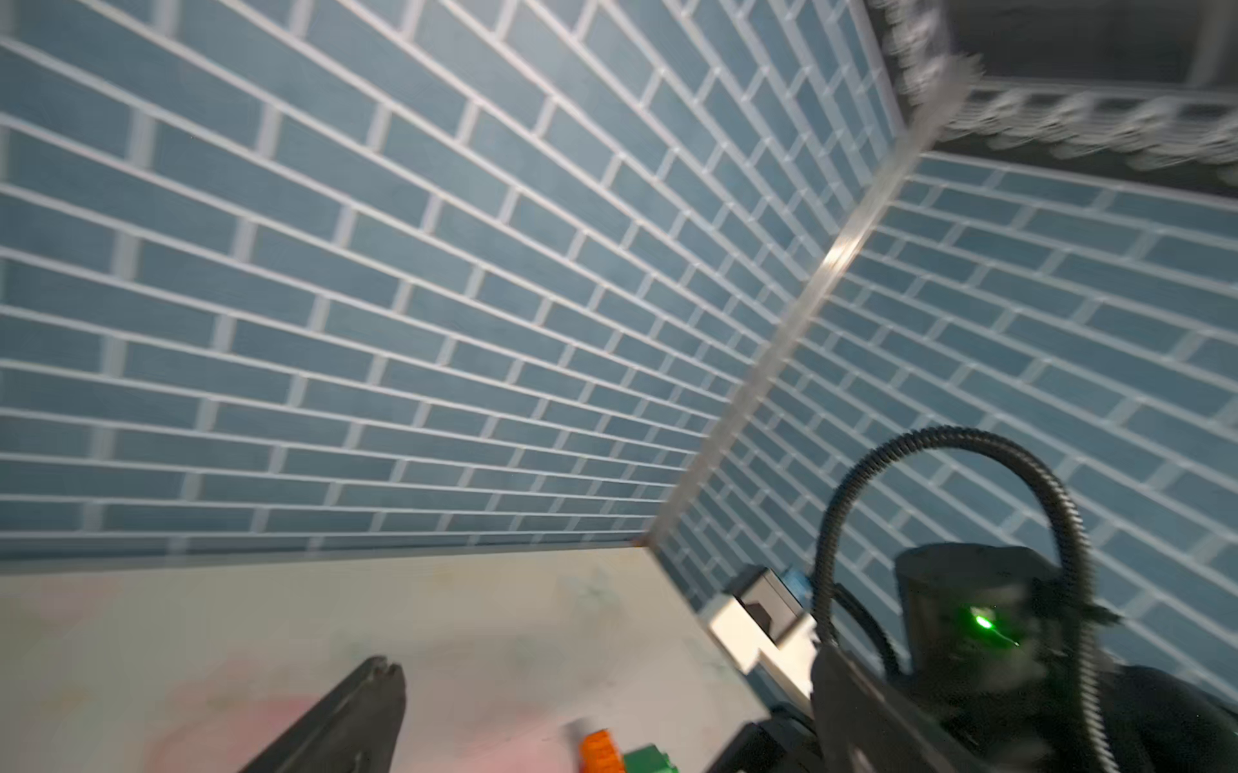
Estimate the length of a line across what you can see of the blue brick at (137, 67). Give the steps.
Physical size ≈ 3.2 cm
Edge pixels: (127, 90), (150, 42)
Apparent size = sqrt((150 - 127)^2 + (90 - 42)^2) = 53 px
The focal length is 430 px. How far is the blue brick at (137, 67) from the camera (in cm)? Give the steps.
Distance = focal length * physical size / apparent size = 430 * 3.2 / 53 = 26.0 cm
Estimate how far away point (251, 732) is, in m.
0.355
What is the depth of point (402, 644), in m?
0.478
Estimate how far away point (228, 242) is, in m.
0.343
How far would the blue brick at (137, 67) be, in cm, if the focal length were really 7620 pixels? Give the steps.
Distance = focal length * physical size / apparent size = 7620 * 3.2 / 53 = 460.1 cm
